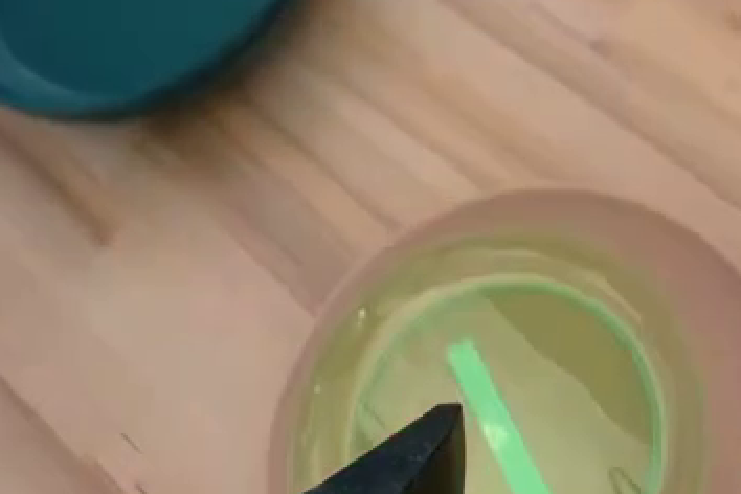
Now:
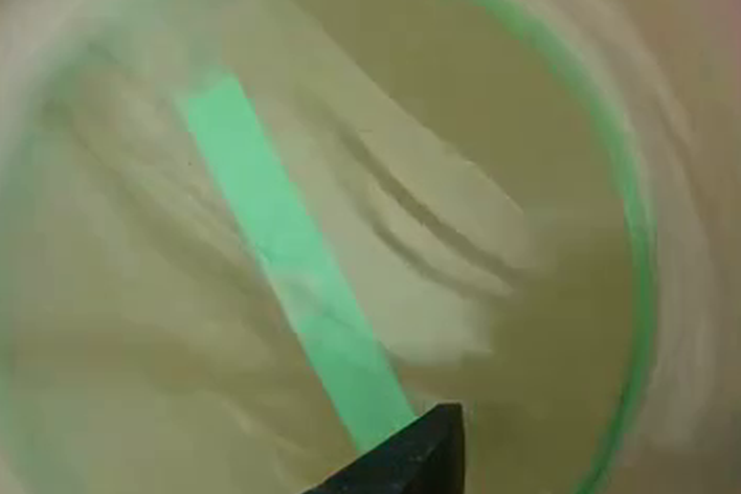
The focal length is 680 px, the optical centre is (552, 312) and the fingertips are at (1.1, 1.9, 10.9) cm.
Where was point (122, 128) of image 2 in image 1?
[422, 368]
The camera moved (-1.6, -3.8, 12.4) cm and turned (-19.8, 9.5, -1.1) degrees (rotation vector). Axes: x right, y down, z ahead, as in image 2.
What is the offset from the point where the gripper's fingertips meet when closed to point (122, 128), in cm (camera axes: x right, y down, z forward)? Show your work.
Same point in image 1: (422, 368)
Lens distortion: small
Corrected for the turn = (422, 368) rotated by (19.8, -9.5, 1.1) degrees = (294, 121)
Disparity in x = 294 - 122 = 172 px
Pixels from centre = 294 - 552 = -258 px
Depth = (focal length * move right - pixels from centre * move ahead) / disparity = (680 * (-1.6) - (-258) * 12.4) / 172 = (-1088 - (-3199.2)) / 172 = 2111.2 / 172 = 12.3 cm
Right of the camera = (x - centre x) * depth / focal length = (122 - 552) * 12.3 / 680 = -7.8 cm
Down from the camera = (y - centre y) * depth / focal length = (128 - 312) * 12.3 / 680 = -3.3 cm
Offset = (right, down, depth) - fingertips = (-7.8, -3.3, 12.3) - (1.1, 1.9, 10.9) = (-8.9, -5.2, 1.4) cm
If I closed now, would that point be between the fingertips? no
